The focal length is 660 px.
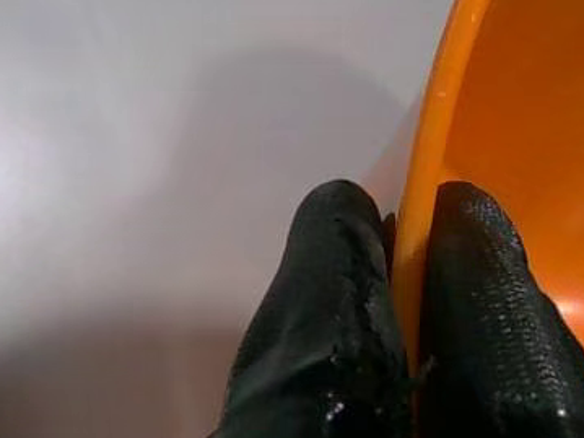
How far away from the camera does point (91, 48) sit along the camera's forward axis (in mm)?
206

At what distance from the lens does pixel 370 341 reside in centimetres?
6.2

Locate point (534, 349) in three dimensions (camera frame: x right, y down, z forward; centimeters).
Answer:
(2.3, 1.2, 6.2)

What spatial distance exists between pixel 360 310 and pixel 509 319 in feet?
0.048

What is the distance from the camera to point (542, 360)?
0.061 m

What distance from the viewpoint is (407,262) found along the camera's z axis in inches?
3.00

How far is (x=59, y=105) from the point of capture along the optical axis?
190 mm

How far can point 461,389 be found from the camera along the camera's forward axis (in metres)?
0.064

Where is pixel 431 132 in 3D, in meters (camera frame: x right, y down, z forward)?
(0.017, -0.011, 0.080)

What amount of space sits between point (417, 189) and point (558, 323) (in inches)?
0.89

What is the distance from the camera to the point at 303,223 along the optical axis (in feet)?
0.254

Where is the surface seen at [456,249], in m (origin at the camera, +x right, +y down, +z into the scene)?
(0.018, 0.003, 0.071)

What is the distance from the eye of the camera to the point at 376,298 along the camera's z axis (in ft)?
0.219

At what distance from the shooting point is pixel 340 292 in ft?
0.217
